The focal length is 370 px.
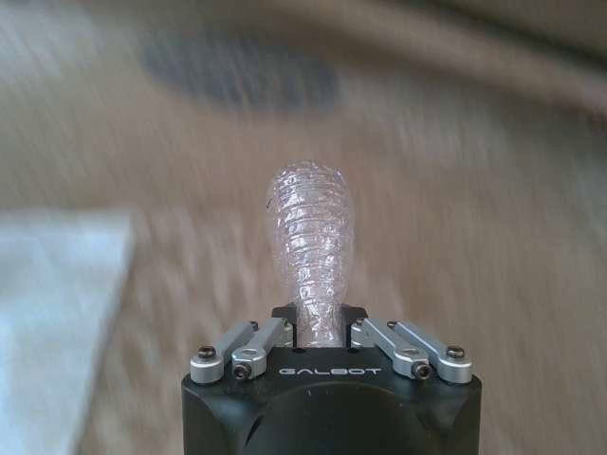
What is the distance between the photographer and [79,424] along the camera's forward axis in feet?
0.744

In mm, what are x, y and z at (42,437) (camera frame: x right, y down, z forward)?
(-152, 123, 218)

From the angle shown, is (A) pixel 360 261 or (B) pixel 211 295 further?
(A) pixel 360 261

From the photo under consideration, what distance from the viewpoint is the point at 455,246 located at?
0.432 meters

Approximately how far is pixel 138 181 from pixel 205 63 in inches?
13.95

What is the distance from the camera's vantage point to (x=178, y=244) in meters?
0.346

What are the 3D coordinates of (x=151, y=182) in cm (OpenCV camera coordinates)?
(-15.9, -5.2, 39.9)

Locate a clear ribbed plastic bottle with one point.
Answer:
(308, 246)

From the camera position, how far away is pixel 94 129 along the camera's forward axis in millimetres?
445

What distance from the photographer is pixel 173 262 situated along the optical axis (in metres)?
0.330

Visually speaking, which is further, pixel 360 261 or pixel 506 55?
pixel 506 55

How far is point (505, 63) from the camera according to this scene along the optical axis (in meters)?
1.119

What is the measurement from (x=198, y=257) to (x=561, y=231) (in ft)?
1.598

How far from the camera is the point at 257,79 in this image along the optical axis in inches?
25.57

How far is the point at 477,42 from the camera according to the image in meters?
1.263

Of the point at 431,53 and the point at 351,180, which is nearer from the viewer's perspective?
the point at 351,180

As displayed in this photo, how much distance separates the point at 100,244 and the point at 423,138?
1.677ft

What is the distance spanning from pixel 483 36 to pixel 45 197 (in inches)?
60.03
